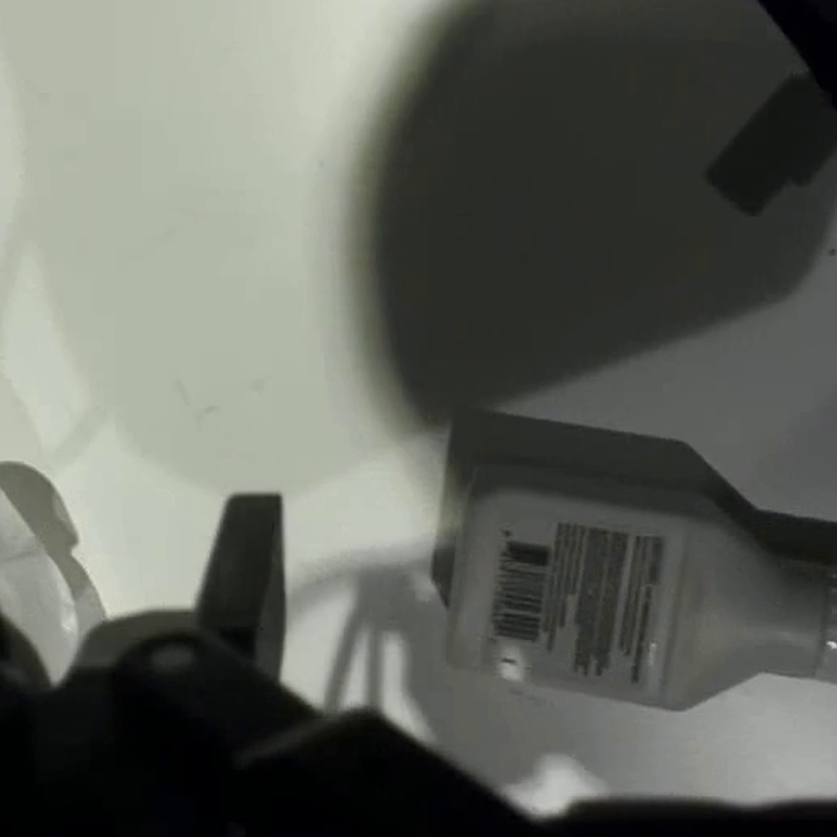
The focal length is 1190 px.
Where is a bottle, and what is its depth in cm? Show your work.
Location: (626, 596)
Opposite edges: (660, 705), (694, 493)
Size in the image = √((694 − 660)² + (705 − 493)²) = 215 px
True size ≈ 5.5 cm
Depth = focal length × true size ÷ size in the image = 1190 × 5.5 ÷ 215 = 30.4 cm
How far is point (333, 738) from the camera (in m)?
0.094
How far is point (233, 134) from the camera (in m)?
0.358
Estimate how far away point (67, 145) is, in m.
0.369
